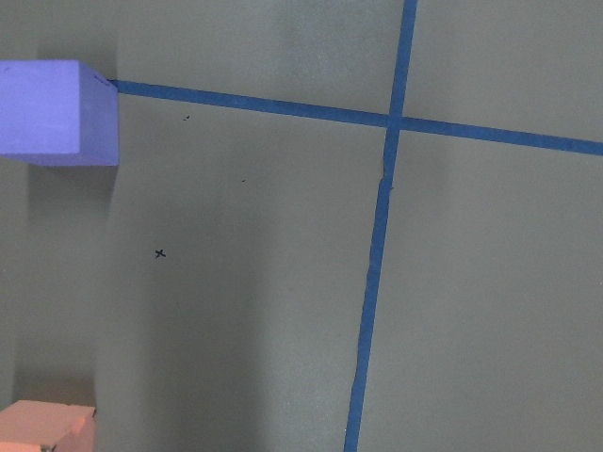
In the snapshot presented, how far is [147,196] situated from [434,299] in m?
0.24

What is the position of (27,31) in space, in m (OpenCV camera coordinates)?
(-0.212, -0.149, 0.334)

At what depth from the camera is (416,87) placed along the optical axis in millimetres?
337

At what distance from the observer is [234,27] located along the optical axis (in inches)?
13.19

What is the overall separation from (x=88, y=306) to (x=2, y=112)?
150 millimetres

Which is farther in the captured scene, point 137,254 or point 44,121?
point 137,254

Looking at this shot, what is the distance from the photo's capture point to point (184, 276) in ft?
1.10

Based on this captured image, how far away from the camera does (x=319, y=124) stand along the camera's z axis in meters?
0.34

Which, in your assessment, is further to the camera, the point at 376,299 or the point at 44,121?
the point at 376,299

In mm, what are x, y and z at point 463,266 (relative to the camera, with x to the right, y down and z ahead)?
(125, 33, 338)

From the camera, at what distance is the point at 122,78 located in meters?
0.34

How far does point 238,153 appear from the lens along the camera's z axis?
0.34m

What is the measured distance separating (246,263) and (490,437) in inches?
9.22

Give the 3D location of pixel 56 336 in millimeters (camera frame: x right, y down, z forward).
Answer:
(-191, 87, 336)

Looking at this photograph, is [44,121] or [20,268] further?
[20,268]

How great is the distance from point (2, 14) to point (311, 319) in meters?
0.34

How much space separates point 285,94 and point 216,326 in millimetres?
187

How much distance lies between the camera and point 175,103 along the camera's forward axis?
0.34 m

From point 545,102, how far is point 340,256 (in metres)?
0.20

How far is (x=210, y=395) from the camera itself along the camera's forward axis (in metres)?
0.34

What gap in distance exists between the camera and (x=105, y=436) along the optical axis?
1.106ft
